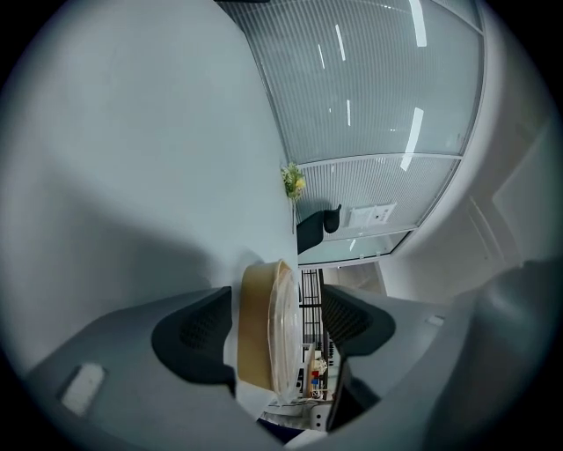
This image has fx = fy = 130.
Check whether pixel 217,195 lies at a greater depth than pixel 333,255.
no
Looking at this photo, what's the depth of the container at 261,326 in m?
Relative to the camera, the container at 261,326 sits at a depth of 0.12 m.
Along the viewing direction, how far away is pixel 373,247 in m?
The camera sees pixel 373,247 at a depth of 1.91 m.
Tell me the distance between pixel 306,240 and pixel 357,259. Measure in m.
The 3D distance between pixel 306,240 and pixel 357,259 comes to 1.73 m.
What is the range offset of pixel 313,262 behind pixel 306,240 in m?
Depth-wise, pixel 313,262 exceeds pixel 306,240 by 1.25 m.
